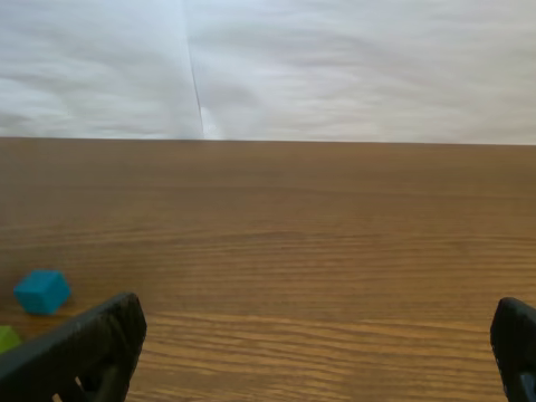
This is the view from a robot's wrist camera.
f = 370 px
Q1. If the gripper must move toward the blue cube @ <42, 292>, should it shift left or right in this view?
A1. left

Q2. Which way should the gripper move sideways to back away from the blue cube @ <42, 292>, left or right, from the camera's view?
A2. right

